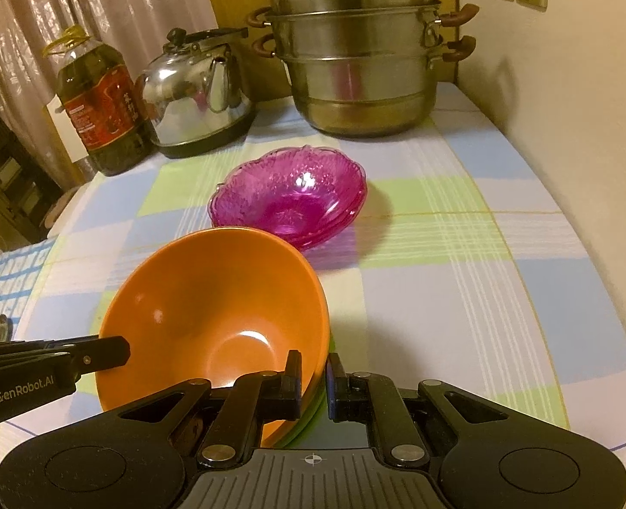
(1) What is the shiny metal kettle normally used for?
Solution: It is normally used for boiling water.
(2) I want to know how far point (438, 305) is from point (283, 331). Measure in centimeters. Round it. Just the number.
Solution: 17
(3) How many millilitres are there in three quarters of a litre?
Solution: 750 millilitres
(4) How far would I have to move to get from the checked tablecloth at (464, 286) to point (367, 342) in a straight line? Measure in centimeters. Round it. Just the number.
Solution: 12
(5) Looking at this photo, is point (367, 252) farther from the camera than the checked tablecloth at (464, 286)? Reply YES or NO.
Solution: YES
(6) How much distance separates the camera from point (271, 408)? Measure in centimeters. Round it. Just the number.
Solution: 9
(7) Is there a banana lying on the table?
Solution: No, there is no banana on the table.
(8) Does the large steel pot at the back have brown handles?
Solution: Yes, the steel pot has brown handles.
